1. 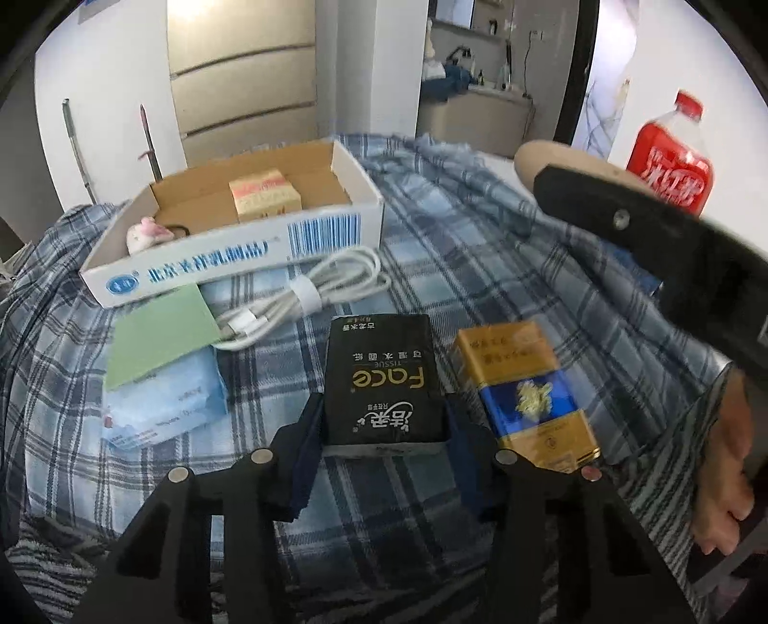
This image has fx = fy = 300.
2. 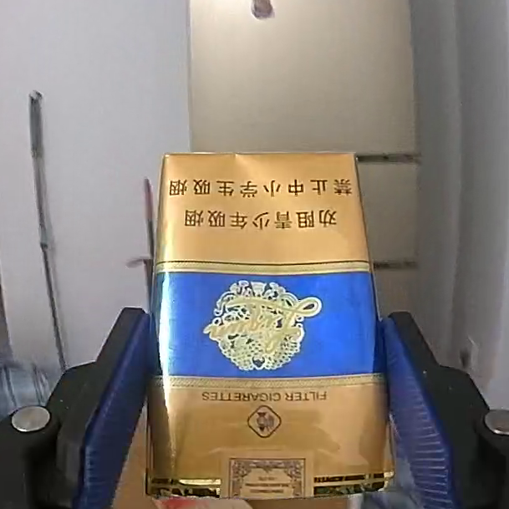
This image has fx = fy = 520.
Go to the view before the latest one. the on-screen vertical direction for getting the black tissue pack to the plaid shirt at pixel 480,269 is up
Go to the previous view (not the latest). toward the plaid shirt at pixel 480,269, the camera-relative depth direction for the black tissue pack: farther
